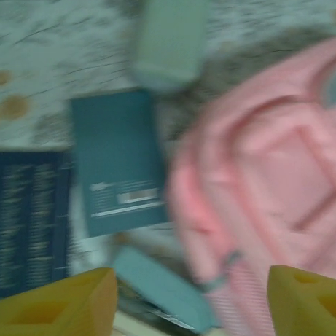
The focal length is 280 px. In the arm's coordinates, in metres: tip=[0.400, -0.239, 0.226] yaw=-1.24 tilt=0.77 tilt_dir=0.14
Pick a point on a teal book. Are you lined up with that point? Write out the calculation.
Teal book: at (119, 171)
Going straight down, the gripper lands at: (157, 269)
Gap right in the picture ≈ -0.040 m
Gap up in the picture ≈ 0.096 m
Picture right, in the arm's axes = (cos(yaw), sin(yaw)) = (cos(-1.24), sin(-1.24)) = (0.325, -0.946)
Picture up, in the arm's axes = (-sin(yaw), cos(yaw)) = (0.946, 0.325)
Move = gap right * picture right + gap up * picture up = -0.040 * (0.325, -0.946) + 0.096 * (0.946, 0.325) = (0.078, 0.069) m
New position = tip + move = (0.400, -0.239) + (0.078, 0.069) = (0.478, -0.170) m
Length of the move = sqrt(0.078^2 + 0.069^2) = 0.104 m
Lined up (within 0.02 m)? 0.104 >= 0.02, so no
